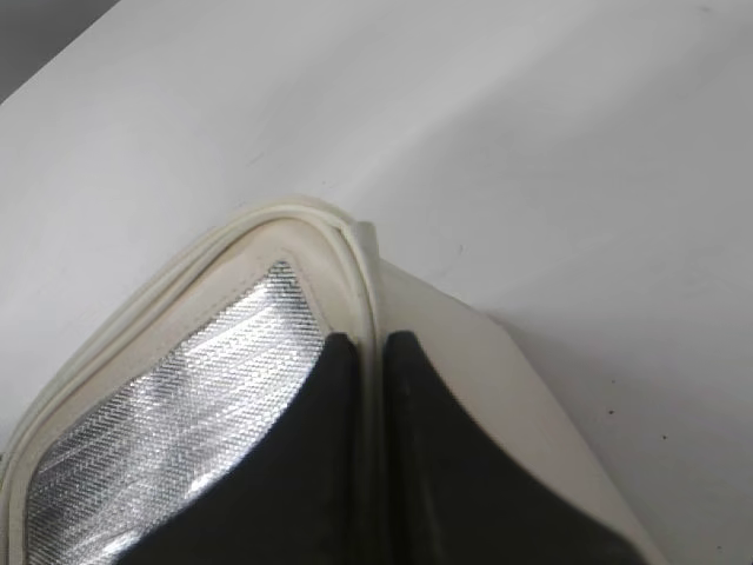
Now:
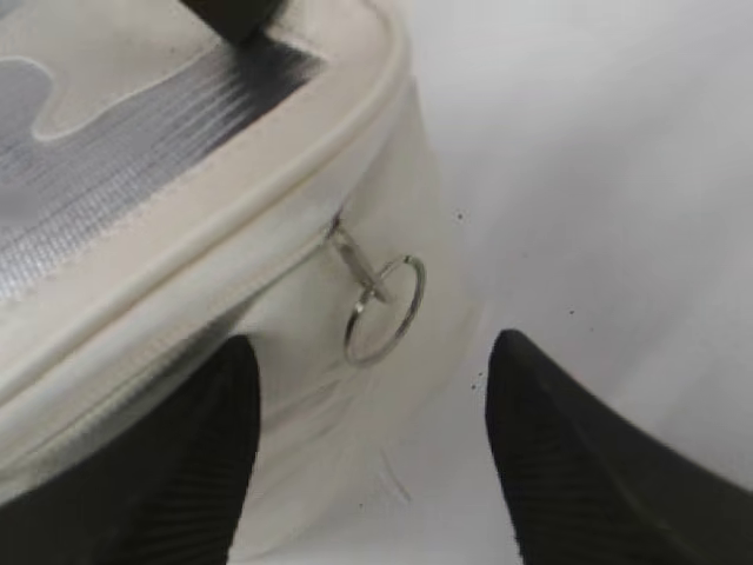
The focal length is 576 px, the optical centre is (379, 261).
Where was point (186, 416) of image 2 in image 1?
on the gripper
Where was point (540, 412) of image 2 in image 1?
on the gripper
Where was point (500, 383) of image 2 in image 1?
on the gripper
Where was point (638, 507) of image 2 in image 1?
on the gripper
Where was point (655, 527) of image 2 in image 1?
on the gripper
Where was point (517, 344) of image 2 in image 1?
on the gripper
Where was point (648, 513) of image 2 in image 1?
on the gripper
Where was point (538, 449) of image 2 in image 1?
on the gripper
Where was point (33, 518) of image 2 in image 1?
on the gripper
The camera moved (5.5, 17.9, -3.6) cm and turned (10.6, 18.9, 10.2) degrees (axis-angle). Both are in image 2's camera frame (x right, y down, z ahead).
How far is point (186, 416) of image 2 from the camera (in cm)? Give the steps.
Same point in image 1: it moves with the camera, so can't triangulate
Estimated depth ≈ 8.7 cm
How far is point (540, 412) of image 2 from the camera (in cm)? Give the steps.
Same point in image 1: it moves with the camera, so can't triangulate
Estimated depth ≈ 9.0 cm
